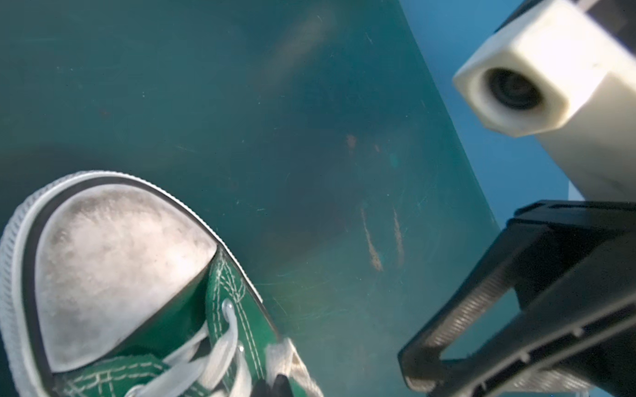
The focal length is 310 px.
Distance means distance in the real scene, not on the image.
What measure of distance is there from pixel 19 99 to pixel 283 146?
0.491 feet

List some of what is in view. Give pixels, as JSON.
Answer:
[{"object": "white lace", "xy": [275, 353]}]

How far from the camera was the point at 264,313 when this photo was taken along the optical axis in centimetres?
14.2

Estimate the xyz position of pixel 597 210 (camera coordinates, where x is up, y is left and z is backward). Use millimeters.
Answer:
(-4, -103, -136)

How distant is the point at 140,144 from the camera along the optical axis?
147mm

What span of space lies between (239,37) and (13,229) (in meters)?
0.19

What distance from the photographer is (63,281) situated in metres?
0.08

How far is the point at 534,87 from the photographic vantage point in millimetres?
103

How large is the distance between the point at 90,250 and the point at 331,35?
299 mm

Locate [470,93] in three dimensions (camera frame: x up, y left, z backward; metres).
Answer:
(0.034, -0.051, -0.118)

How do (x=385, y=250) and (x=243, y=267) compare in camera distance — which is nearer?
(x=243, y=267)

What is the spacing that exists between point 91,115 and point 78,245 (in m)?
0.08

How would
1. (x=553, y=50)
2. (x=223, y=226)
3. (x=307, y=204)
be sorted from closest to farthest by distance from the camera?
(x=553, y=50), (x=223, y=226), (x=307, y=204)

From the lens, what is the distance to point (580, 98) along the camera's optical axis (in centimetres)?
9.4

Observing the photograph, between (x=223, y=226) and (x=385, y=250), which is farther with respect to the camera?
(x=385, y=250)

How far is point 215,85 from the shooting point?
0.19m

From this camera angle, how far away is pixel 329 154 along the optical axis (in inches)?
10.28

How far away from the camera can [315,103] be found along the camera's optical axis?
267 millimetres
